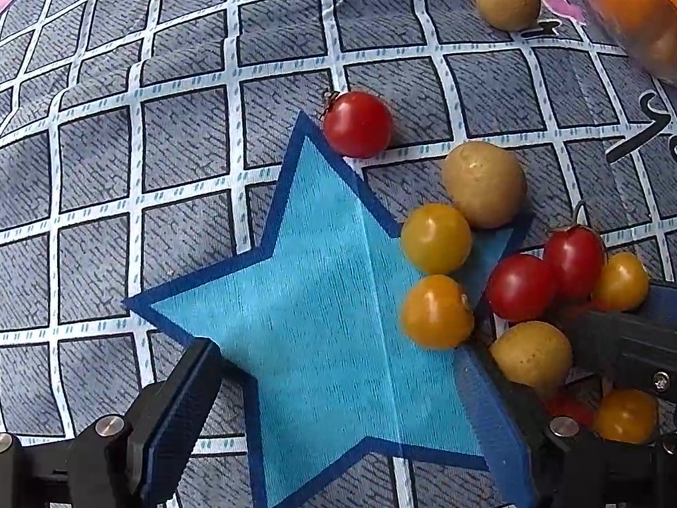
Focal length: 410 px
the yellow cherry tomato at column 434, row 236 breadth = 22 mm
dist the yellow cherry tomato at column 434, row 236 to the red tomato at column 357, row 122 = 43 mm
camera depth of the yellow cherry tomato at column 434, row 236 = 116 mm
